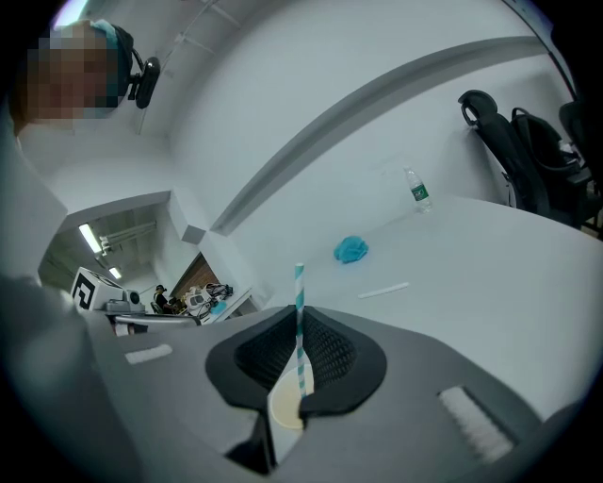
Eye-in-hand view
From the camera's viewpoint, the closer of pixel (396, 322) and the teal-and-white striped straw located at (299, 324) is the teal-and-white striped straw located at (299, 324).
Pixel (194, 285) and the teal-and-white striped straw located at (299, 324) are 3248 millimeters apart.
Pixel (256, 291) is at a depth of 1439 millimeters.
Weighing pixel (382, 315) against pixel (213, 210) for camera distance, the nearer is pixel (382, 315).
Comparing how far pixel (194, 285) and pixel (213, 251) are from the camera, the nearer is pixel (213, 251).
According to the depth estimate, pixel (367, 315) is 265 millimeters from the camera.
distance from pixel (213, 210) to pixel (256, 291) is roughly 942 millimeters
